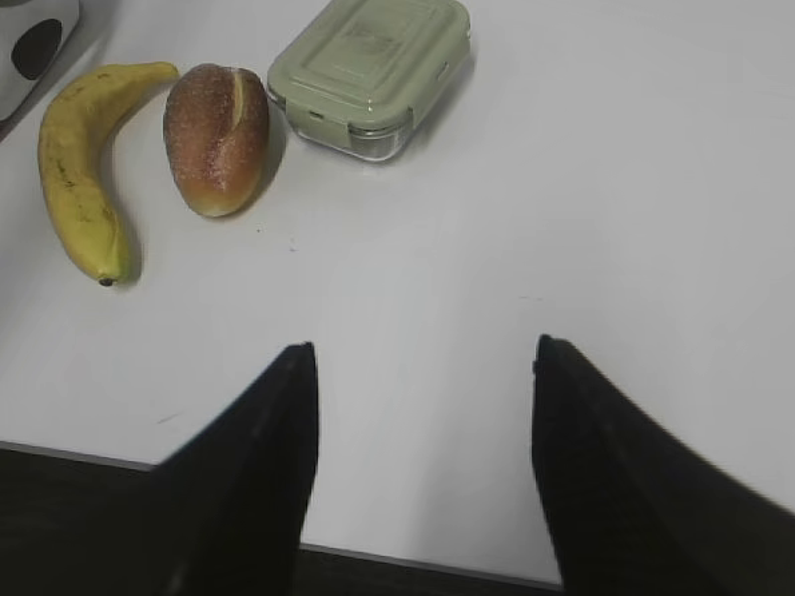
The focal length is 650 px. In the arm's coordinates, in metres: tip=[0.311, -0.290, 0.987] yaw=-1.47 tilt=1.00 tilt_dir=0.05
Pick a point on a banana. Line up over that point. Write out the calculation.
Banana: at (74, 170)
Spot straight below the gripper: (379, 567)
Error right in the picture ≈ -0.193 m
Error up in the picture ≈ 0.226 m
Picture right, in the arm's axes = (cos(yaw), sin(yaw)) = (cos(-1.47), sin(-1.47)) = (0.101, -0.995)
Picture up, in the arm's axes = (-sin(yaw), cos(yaw)) = (0.995, 0.101)
Move = error right × picture right + error up × picture up = -0.193 × (0.101, -0.995) + 0.226 × (0.995, 0.101) = (0.205, 0.215) m
Target = tip + move = (0.311, -0.290) + (0.205, 0.215) = (0.516, -0.075) m
Length of the move = √(0.205² + 0.215²) = 0.297 m
Lined up to begin with (within 0.02 m)? 0.297 ≥ 0.02, so no
